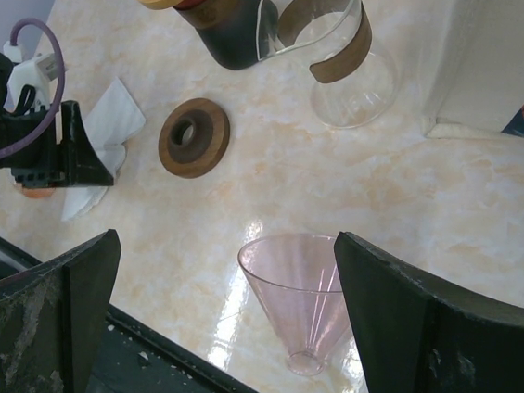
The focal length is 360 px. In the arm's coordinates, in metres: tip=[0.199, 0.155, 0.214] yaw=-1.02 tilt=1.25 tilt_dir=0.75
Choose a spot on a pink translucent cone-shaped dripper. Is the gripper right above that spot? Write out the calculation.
Pink translucent cone-shaped dripper: at (290, 269)
Spot straight below the gripper: (350, 276)
Offset right in the picture ≈ -0.057 m
Offset up in the picture ≈ 0.009 m
Picture right, in the arm's axes = (cos(yaw), sin(yaw)) = (cos(-1.02), sin(-1.02)) = (0.523, -0.852)
Picture up, in the arm's axes = (-sin(yaw), cos(yaw)) = (0.852, 0.523)
Move = offset right * picture right + offset up * picture up = -0.057 * (0.523, -0.852) + 0.009 * (0.852, 0.523) = (-0.022, 0.053) m
Goal = tip + move = (0.199, 0.155) + (-0.022, 0.053) = (0.177, 0.208) m
Distance to move = sqrt((-0.022)^2 + 0.053^2) = 0.057 m
Lined up (within 0.02 m)? 0.057 >= 0.02, so no
